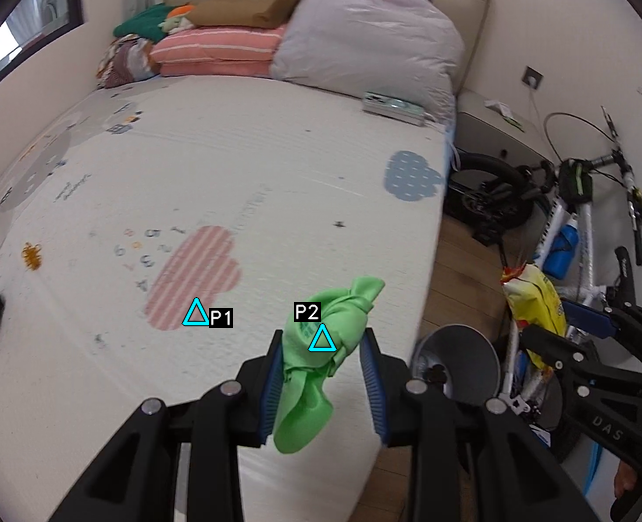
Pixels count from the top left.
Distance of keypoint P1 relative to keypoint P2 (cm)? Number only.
23.9
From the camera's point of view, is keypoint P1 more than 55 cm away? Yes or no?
no
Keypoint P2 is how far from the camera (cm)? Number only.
9.8
